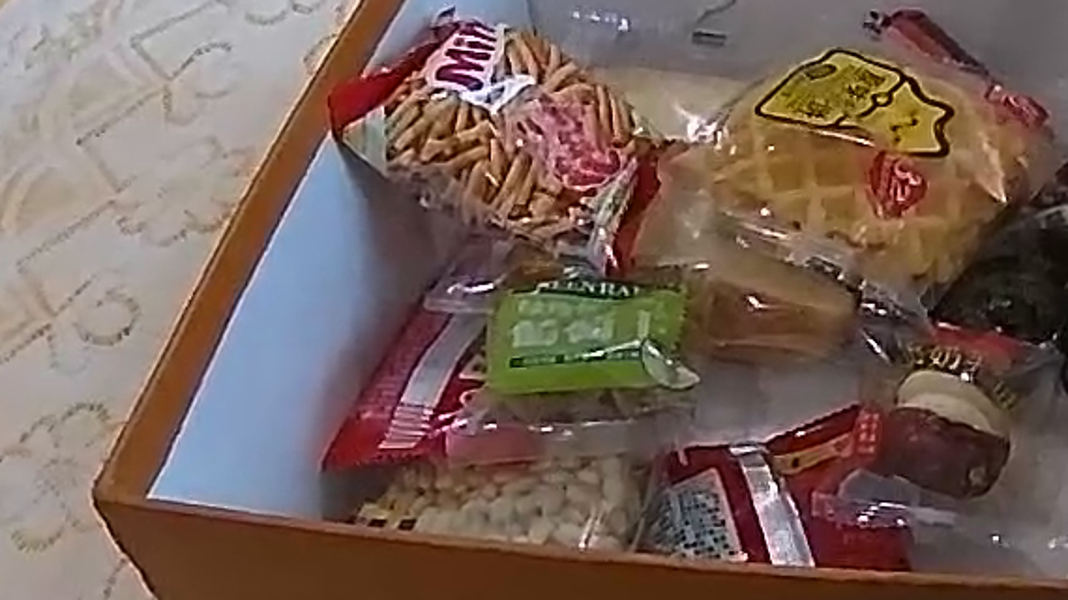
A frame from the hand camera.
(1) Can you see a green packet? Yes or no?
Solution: Yes.
